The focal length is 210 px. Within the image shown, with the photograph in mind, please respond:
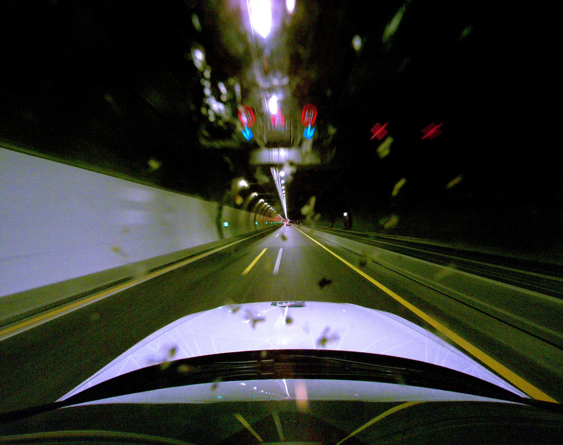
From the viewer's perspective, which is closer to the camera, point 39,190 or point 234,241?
point 39,190

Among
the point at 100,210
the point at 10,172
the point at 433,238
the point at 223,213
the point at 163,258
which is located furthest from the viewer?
the point at 223,213

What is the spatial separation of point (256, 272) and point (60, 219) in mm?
5391

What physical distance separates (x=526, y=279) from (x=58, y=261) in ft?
38.7

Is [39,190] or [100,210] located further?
[100,210]

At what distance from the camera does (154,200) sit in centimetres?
939

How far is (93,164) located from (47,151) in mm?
1196

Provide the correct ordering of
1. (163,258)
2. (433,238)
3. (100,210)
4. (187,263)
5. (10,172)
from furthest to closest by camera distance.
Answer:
(433,238), (163,258), (187,263), (100,210), (10,172)

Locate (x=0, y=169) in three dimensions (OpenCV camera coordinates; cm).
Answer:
(-588, -106, 434)

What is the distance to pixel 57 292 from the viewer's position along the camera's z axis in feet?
14.7

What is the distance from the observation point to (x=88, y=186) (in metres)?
6.29

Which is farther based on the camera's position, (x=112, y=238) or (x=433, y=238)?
(x=433, y=238)

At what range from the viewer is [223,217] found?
1961cm

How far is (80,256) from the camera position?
19.5ft

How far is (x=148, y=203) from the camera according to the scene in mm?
9068

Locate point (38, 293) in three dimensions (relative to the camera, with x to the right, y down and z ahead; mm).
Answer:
(-5148, 1477, 4393)

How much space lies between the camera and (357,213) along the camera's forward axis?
32.2 m

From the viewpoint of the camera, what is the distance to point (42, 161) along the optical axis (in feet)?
16.5

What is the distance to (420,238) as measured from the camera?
52.4 ft

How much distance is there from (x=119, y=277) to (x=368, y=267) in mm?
7289

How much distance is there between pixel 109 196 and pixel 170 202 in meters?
3.63

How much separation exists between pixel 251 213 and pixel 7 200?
29213mm

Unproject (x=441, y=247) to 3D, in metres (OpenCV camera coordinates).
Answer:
(8.54, 1.43, 11.52)
